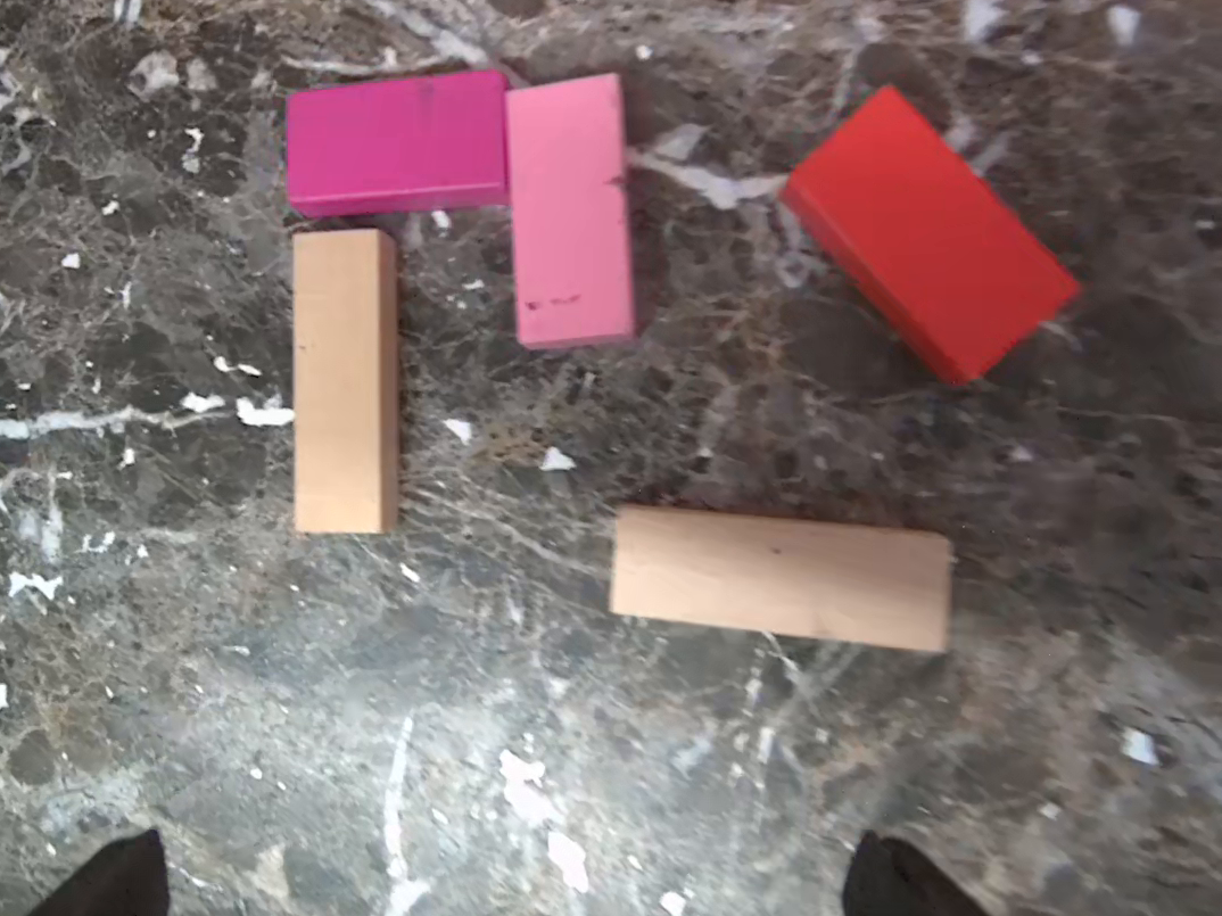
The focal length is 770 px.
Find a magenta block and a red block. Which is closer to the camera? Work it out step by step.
Magenta block: at (394, 141), depth ≈ 20.0 cm
Red block: at (930, 236), depth ≈ 17.4 cm
Comparison: 17.4 < 20.0
Closer: red block
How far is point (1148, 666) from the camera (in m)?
0.178
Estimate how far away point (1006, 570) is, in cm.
18.4
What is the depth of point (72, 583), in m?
0.237
